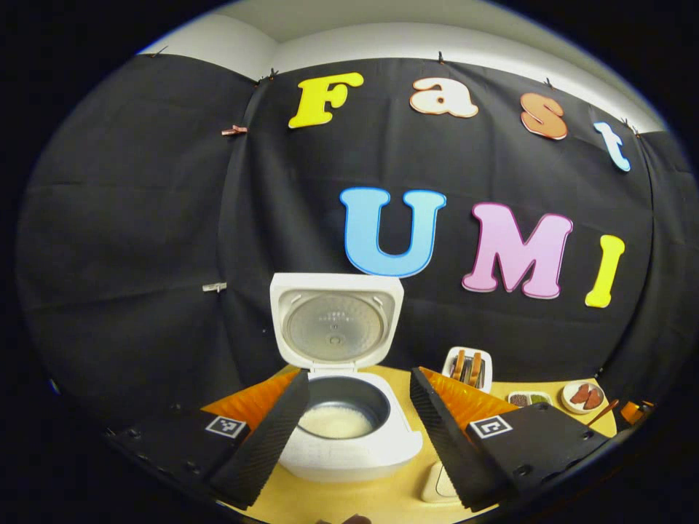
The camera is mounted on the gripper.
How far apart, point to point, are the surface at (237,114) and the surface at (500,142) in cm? ~101.3 cm
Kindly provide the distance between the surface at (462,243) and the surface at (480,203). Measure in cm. ~14.7 cm
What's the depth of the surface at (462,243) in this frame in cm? ~61.5 cm
